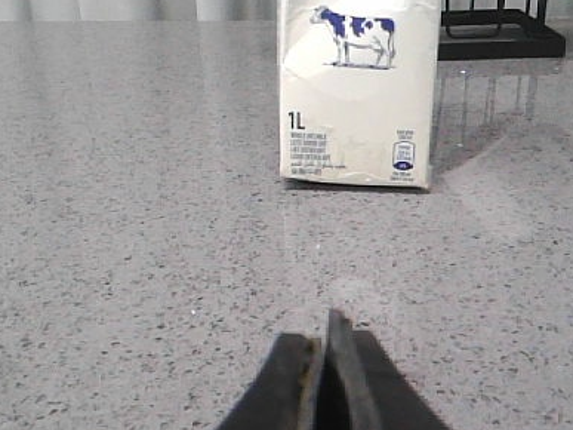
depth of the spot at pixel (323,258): 0.30 meters
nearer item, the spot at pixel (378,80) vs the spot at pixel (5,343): the spot at pixel (5,343)
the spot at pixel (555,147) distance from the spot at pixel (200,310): 0.24 meters
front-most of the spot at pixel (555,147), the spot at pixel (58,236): the spot at pixel (58,236)
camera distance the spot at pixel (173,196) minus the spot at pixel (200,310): 0.09 meters
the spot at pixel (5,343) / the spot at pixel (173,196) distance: 0.13 meters
